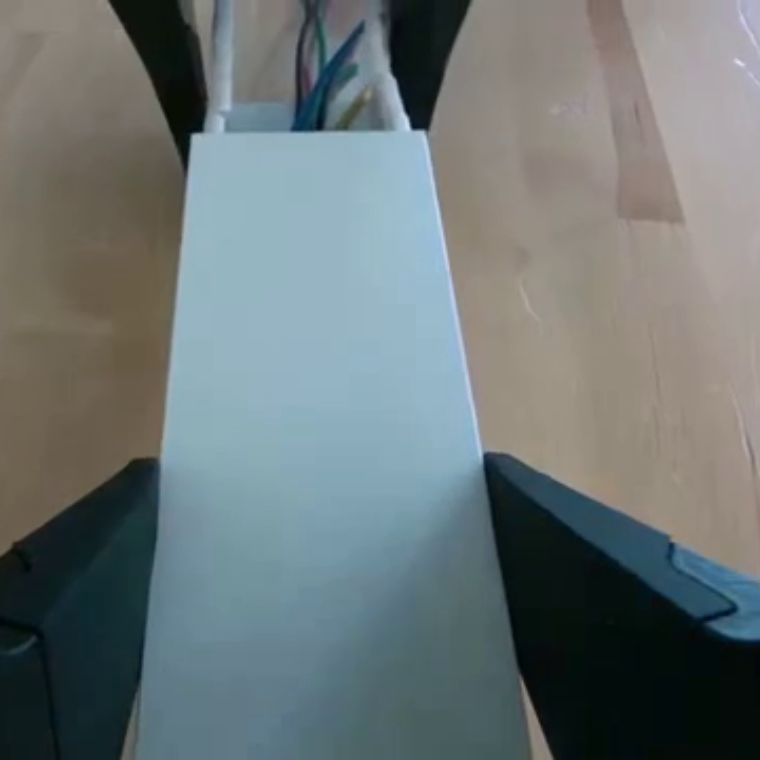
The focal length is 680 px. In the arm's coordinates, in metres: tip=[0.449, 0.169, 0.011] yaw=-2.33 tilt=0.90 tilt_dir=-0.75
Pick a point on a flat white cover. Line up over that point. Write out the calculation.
Flat white cover: at (313, 402)
Spot straight below the gripper: (346, 492)
Error right in the picture ≈ -0.005 m
Error up in the picture ≈ 0.013 m
Picture right, in the arm's axes = (cos(yaw), sin(yaw)) = (cos(-2.33), sin(-2.33)) = (-0.688, -0.725)
Picture up, in the arm's axes = (-sin(yaw), cos(yaw)) = (0.725, -0.688)
Move = error right · picture right + error up · picture up = -0.005 · (-0.688, -0.725) + 0.013 · (0.725, -0.688) = (0.013, -0.005) m
Goal = tip + move = (0.449, 0.169) + (0.013, -0.005) = (0.462, 0.164) m
Length of the move = √(0.013² + (-0.005)²) = 0.014 m
Lined up before moving (within 0.02 m)? 0.014 < 0.02, so yes
